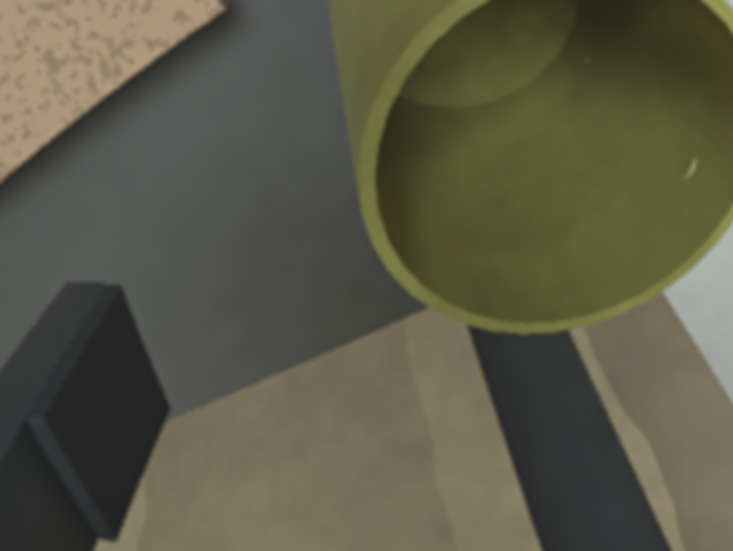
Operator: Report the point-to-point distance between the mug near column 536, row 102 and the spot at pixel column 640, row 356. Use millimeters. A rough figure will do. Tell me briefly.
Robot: Best guess: 414 millimeters.
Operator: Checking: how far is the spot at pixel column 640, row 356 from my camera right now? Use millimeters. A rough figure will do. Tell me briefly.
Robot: I'd say 592 millimeters.
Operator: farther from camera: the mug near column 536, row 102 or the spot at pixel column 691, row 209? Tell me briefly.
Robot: The mug near column 536, row 102, by depth.
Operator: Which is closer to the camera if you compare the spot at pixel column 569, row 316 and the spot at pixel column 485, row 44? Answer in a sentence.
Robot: The spot at pixel column 569, row 316 is the nearer one.
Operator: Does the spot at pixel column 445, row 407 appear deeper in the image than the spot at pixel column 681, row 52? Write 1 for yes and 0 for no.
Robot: 1
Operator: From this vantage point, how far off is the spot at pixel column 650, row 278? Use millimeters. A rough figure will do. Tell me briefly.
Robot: Close to 163 millimeters.
